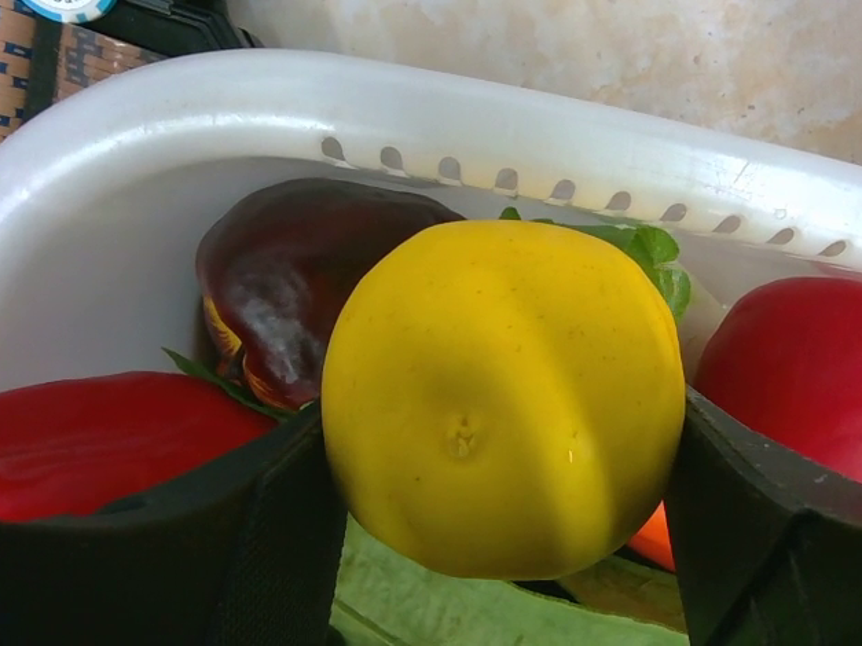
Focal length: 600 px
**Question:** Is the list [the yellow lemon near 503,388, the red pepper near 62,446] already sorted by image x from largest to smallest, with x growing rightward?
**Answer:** Yes

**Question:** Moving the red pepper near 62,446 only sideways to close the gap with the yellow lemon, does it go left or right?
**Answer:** Right

